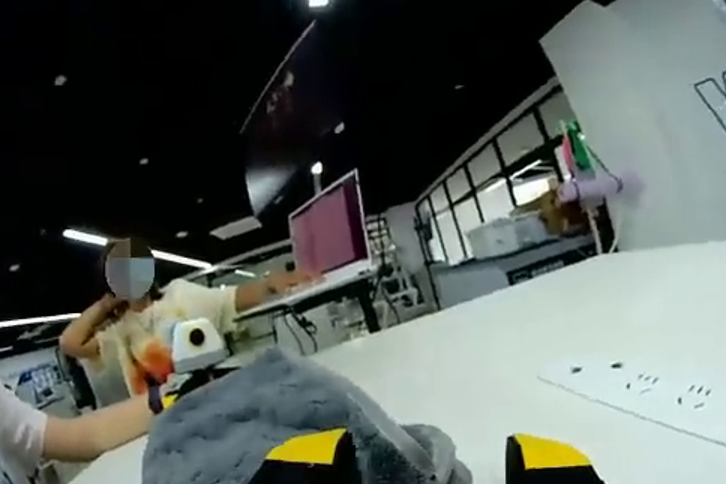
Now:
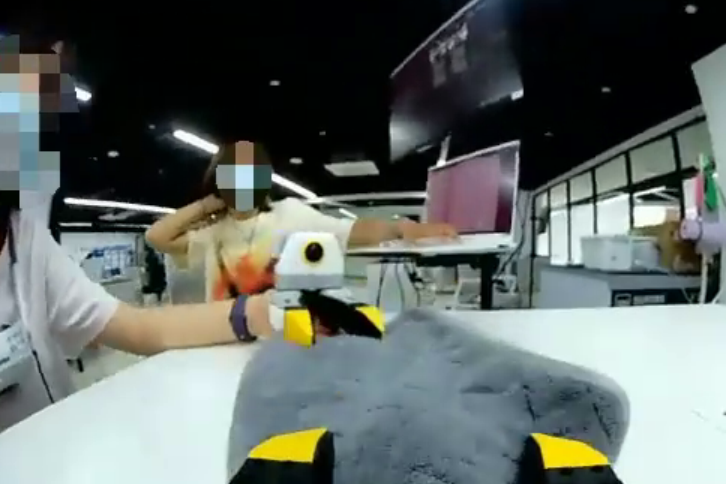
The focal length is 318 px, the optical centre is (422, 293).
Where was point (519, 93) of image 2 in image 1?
[341, 126]
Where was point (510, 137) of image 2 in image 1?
[352, 166]
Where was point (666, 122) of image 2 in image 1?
[525, 100]
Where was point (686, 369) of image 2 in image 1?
[542, 334]
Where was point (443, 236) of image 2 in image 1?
[307, 279]
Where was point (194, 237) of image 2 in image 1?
[103, 337]
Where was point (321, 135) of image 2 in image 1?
[199, 203]
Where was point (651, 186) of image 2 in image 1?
[526, 163]
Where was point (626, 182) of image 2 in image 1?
[499, 167]
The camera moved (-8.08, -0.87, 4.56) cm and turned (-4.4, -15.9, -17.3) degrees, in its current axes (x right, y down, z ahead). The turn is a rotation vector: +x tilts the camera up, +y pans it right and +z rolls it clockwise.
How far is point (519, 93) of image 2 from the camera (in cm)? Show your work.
Match in image 1: (341, 126)
Lens distortion: too large to triangulate
Estimated depth: about 50.8 cm
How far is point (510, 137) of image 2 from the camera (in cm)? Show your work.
Match in image 1: (352, 166)
Lens distortion: too large to triangulate
Estimated depth: about 68.6 cm
